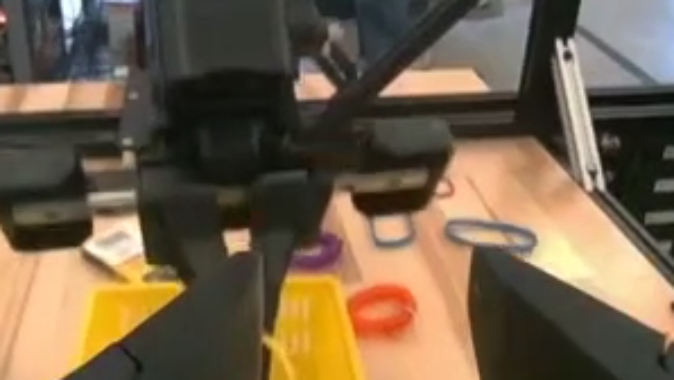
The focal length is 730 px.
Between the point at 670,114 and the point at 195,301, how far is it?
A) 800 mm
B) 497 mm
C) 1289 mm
A)
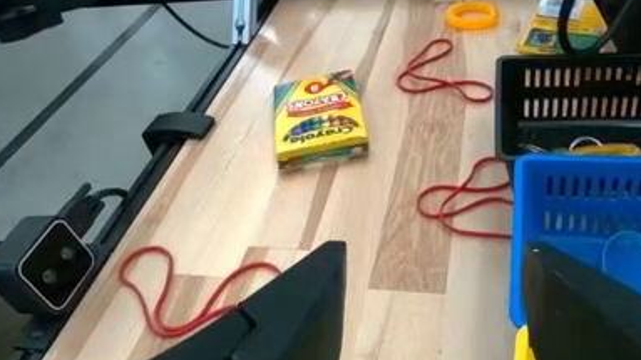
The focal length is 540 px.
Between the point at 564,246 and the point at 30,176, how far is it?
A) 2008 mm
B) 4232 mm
A)
